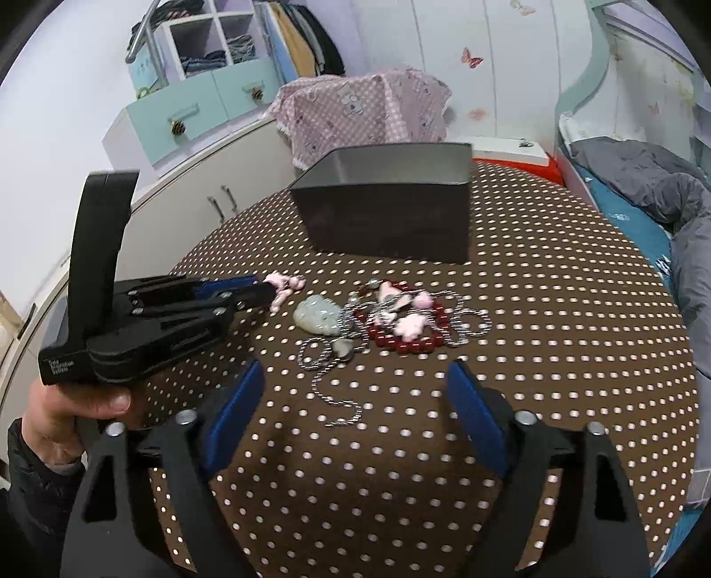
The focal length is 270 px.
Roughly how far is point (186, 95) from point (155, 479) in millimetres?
1043

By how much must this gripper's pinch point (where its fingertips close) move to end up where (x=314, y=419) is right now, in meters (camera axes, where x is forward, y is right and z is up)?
(0.013, -0.023, -0.036)

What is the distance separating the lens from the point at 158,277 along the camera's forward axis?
18.4 centimetres

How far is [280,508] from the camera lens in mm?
106

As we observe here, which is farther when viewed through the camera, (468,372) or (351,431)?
(351,431)

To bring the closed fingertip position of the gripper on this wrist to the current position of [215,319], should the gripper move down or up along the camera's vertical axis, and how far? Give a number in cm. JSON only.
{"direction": "up", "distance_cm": 2.1}

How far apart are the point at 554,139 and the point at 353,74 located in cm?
122.9

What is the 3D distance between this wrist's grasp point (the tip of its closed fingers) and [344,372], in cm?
3.4

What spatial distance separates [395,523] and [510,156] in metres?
1.47

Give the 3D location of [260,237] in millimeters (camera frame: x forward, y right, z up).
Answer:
(301, -109, 61)

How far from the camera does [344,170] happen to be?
208 mm

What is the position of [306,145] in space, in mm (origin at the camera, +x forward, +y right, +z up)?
(1038, -204, 612)

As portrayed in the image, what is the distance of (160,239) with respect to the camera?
631 mm

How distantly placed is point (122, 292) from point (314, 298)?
5.70 inches

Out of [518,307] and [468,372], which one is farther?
[518,307]

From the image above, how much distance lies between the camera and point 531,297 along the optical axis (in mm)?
164

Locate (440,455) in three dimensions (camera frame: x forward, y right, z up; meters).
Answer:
(0.114, 0.042, -0.082)

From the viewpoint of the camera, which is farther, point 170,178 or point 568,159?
point 568,159

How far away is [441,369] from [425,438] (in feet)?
0.14

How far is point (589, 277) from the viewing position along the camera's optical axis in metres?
0.16

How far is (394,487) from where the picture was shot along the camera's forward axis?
0.11 meters

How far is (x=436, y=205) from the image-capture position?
0.17 meters

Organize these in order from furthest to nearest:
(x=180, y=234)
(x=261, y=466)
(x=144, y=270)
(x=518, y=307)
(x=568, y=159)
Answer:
(x=568, y=159), (x=180, y=234), (x=144, y=270), (x=518, y=307), (x=261, y=466)

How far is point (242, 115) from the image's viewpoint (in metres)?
0.88

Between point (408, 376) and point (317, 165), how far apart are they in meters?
0.20

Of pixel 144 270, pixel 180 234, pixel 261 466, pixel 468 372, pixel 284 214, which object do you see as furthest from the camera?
pixel 180 234

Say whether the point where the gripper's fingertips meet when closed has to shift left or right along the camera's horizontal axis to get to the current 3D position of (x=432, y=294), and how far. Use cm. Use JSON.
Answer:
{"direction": "right", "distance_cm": 5.4}
